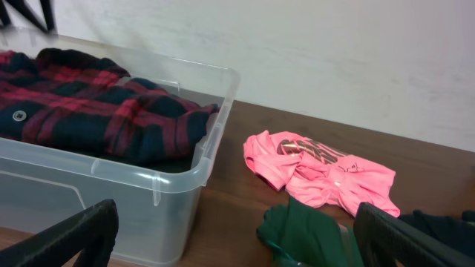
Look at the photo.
[request] Does the part of the container at column 56, row 181 fall inside the left half of the frame? Return JSON.
[reply] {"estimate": "yes"}
[request] Starting from the centre of the picture, which direction leads toward the pink shirt at column 325, row 176, left or right? Return JSON.
[reply] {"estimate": "right"}
[request] Which way should the pink shirt at column 325, row 176 slide to reach the farther side edge of the photo, left or right? Return JSON.
[reply] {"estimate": "left"}
